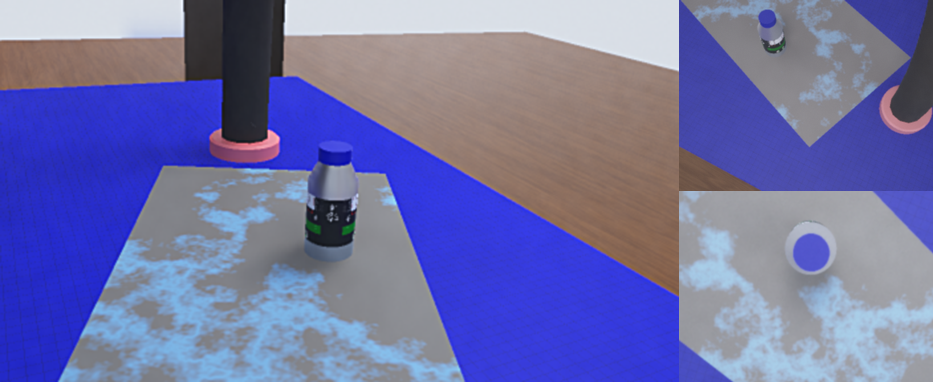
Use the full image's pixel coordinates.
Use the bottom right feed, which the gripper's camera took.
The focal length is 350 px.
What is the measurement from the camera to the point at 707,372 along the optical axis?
0.418 m

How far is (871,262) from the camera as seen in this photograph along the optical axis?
391 millimetres

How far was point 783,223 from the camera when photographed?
382 millimetres

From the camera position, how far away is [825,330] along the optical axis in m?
0.407

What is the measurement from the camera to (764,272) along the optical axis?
39.3 cm

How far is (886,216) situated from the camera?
0.381 m

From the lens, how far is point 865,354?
1.357 ft

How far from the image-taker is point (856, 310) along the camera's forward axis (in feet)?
1.320

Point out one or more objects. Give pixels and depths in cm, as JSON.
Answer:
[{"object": "bottle", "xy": [810, 248], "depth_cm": 28.4}]
